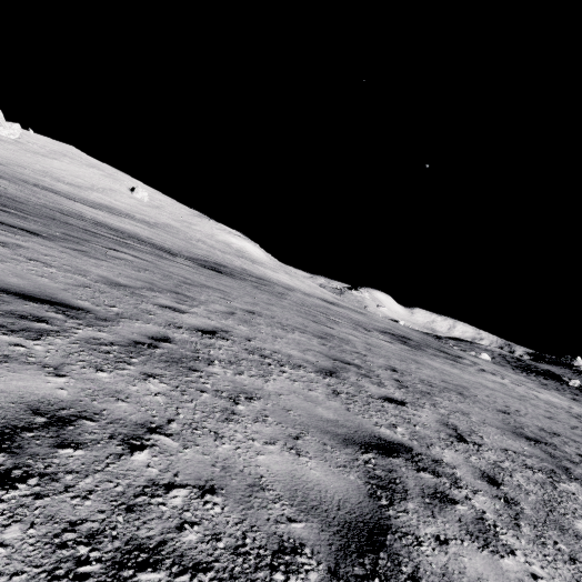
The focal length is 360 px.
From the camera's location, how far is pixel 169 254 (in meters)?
19.3

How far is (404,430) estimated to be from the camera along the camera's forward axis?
4.63 metres

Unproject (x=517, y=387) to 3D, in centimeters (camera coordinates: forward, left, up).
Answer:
(2469, -1497, -647)

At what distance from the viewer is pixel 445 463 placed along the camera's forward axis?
4.02 metres

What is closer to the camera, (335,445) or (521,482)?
(335,445)

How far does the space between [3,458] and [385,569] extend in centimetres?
205

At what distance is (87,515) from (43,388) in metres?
1.14

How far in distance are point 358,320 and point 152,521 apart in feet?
96.4

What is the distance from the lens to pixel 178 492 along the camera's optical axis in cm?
183

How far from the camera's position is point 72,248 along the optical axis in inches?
331

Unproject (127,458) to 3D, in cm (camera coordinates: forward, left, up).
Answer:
(192, 93, -95)

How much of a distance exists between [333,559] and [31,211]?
627 inches

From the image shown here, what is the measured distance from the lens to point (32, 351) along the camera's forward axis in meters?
2.66

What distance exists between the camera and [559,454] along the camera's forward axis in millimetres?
7165

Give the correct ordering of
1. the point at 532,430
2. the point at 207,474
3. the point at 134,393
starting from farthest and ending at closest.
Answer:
the point at 532,430 > the point at 134,393 > the point at 207,474

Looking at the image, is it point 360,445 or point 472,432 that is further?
point 472,432

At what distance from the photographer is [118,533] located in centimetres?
144

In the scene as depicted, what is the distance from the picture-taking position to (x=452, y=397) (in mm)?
9043

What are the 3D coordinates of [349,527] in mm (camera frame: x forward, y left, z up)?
(2167, -352, -1453)

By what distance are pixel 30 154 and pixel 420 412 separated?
74.5 m

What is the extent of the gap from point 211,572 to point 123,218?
145ft

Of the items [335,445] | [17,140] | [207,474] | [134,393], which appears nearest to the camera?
[207,474]

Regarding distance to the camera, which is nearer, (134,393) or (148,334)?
(134,393)
